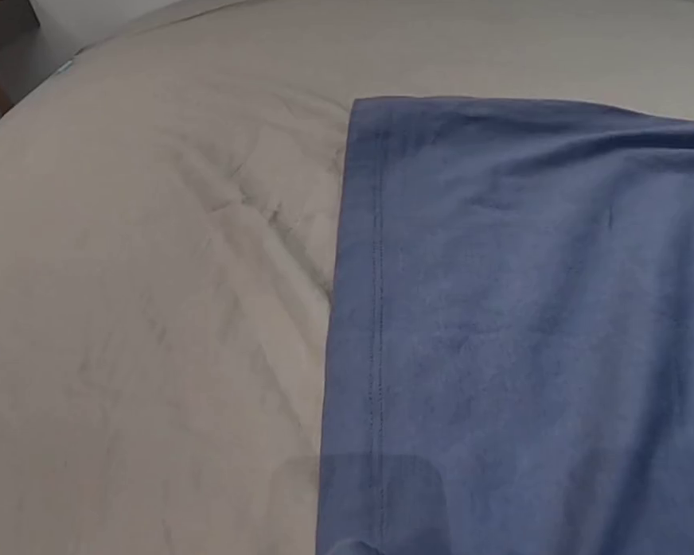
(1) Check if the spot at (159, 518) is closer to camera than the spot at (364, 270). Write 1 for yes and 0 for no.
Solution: 1
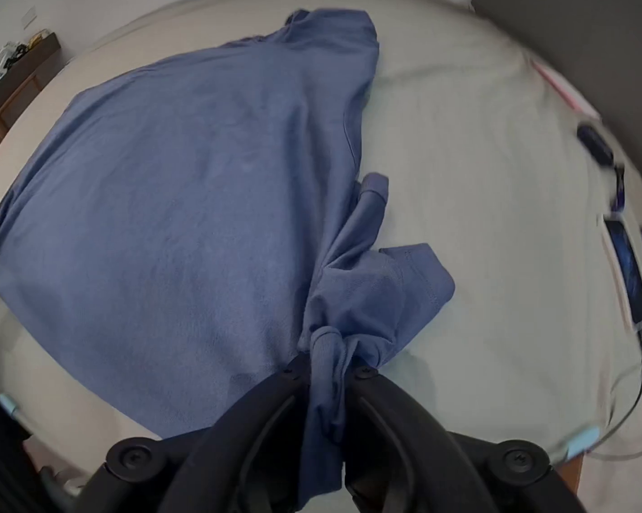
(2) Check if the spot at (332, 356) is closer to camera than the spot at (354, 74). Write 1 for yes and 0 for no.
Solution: 1
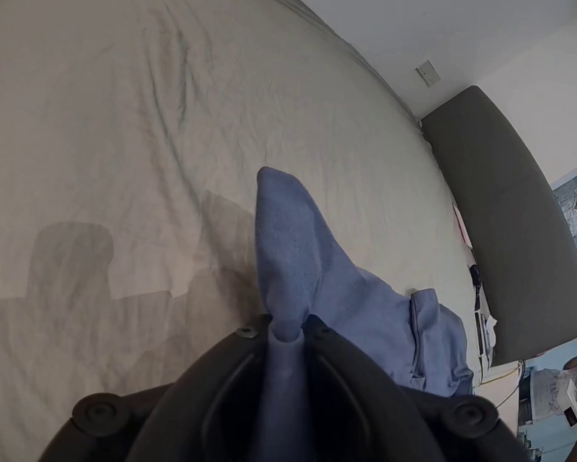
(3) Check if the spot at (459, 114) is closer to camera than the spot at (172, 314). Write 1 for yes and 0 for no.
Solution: 0
